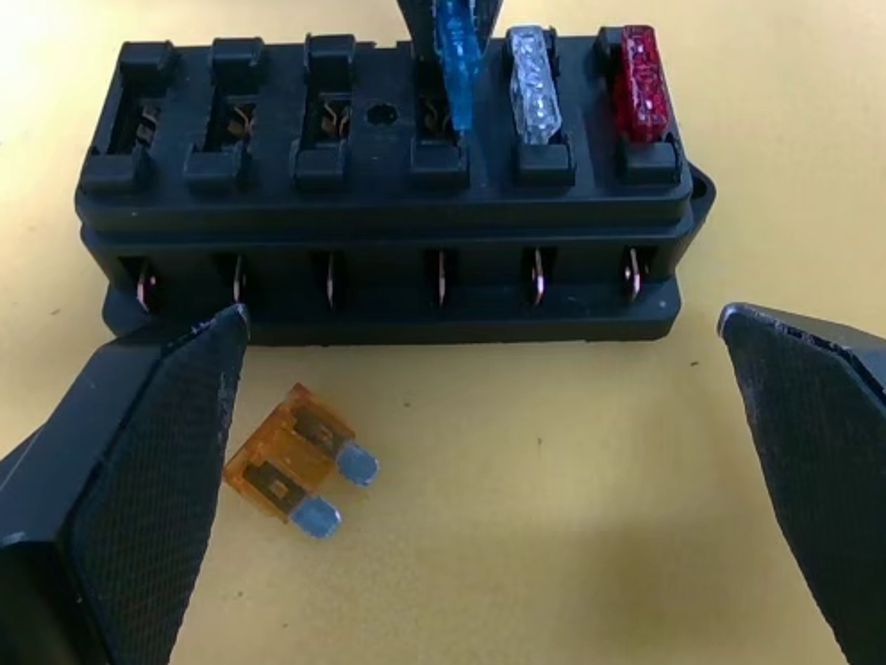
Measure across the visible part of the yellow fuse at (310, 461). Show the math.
True size ≈ 1.7 cm
Edges: (268, 511), (343, 423)
Apparent size = √((343 - 268)² + (511 - 423)²) = 116 px
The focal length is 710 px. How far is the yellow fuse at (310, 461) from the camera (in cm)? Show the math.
Distance = focal length · true size / apparent size = 710 · 1.7 / 116 = 10.4 cm
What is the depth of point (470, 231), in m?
0.104
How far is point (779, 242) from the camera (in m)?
0.124
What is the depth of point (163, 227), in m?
0.105
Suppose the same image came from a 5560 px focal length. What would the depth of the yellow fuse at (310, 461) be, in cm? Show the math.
Distance = focal length · true size / apparent size = 5560 · 1.7 / 116 = 81.5 cm
